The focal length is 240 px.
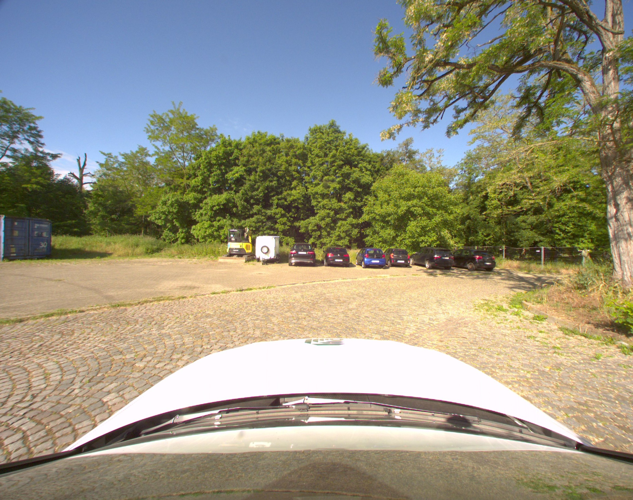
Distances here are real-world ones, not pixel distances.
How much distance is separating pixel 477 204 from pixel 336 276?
37388mm

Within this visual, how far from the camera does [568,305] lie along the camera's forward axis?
569 cm

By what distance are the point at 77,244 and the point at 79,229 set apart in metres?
12.1

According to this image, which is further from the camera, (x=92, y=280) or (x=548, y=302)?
(x=92, y=280)

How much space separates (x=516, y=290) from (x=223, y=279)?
1193cm

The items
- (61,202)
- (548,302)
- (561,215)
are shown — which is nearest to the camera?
(548,302)

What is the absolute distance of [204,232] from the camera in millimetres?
25750

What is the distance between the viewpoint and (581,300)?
5606mm

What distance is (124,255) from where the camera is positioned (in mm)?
18601

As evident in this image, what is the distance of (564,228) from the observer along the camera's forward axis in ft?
63.0

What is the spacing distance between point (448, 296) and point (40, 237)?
77.7 ft

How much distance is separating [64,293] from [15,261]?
12.2 metres

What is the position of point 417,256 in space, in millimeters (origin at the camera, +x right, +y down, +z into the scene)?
(8259, 659, 20295)

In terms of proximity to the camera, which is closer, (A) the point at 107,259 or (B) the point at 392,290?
(B) the point at 392,290

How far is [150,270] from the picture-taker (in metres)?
11.8

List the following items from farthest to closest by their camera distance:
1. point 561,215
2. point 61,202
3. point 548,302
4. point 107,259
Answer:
point 61,202 > point 561,215 > point 107,259 > point 548,302

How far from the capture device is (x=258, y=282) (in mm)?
9608

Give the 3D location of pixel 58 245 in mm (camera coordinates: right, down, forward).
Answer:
(-20981, -259, 18957)

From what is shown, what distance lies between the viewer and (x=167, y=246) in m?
23.4

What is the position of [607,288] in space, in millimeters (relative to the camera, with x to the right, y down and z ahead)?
(6241, 856, 5149)

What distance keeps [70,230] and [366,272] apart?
108 feet

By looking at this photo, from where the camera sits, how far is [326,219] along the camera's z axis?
28.7 m

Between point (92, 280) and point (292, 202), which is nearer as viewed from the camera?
point (92, 280)
